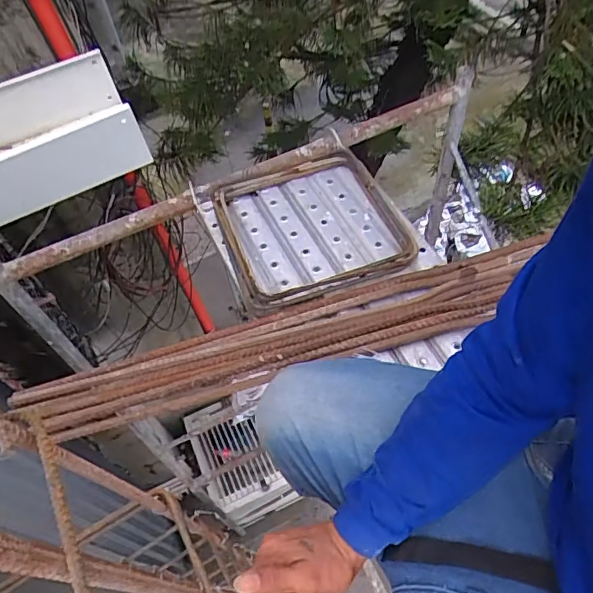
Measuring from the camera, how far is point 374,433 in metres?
0.54

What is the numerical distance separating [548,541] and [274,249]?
0.71 meters

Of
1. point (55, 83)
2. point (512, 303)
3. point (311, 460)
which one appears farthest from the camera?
point (55, 83)

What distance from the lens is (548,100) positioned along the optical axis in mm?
1384

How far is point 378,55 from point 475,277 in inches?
78.87

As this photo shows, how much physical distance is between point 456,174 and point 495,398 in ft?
3.90

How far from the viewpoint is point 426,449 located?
0.44m

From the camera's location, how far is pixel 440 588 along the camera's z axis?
0.44m

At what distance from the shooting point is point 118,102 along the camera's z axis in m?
1.43

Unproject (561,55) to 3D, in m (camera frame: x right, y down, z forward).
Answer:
(0.680, -0.619, 1.300)

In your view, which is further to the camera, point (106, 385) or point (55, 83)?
point (55, 83)

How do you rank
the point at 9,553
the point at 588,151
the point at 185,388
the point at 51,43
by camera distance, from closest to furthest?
the point at 9,553 → the point at 185,388 → the point at 588,151 → the point at 51,43

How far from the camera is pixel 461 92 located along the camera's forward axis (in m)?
1.24

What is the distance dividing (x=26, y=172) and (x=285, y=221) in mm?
631

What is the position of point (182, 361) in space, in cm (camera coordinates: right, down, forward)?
(-20.0, 11.5, 89.2)

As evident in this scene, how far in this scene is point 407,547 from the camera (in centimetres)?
46.3

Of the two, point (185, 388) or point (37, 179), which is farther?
point (37, 179)

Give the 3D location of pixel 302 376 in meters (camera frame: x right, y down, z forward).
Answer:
(0.007, 0.097, 0.613)

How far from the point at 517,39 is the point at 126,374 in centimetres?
163.0

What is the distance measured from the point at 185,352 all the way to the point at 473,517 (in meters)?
0.58

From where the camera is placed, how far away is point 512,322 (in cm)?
39.4

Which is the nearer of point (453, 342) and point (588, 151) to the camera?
point (453, 342)

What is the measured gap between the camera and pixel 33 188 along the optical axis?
1257mm
